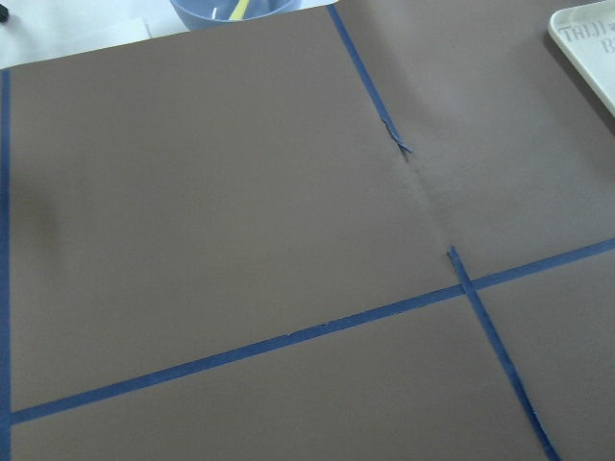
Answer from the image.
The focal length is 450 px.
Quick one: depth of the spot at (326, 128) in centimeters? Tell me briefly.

Around 48.0 cm.

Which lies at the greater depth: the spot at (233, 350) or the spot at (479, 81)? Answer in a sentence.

The spot at (479, 81) is further.

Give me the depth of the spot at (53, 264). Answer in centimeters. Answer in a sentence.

It's roughly 41.1 cm from the lens.

